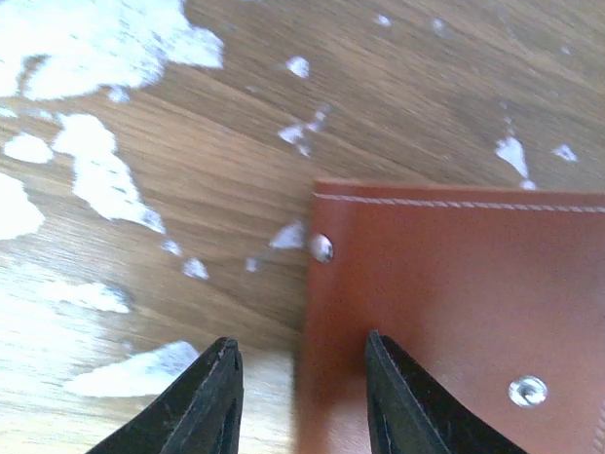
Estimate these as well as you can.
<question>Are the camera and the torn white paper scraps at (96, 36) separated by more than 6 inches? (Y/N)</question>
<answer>N</answer>
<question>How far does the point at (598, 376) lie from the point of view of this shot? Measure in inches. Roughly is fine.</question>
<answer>5 inches</answer>
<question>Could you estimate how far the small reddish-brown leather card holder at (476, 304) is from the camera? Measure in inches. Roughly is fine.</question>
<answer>4 inches</answer>
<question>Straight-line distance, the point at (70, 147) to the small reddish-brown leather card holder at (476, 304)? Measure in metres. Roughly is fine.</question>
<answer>0.11 metres</answer>
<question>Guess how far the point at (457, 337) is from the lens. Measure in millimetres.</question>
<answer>108 millimetres</answer>
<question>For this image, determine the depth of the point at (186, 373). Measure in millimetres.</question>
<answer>73 millimetres</answer>
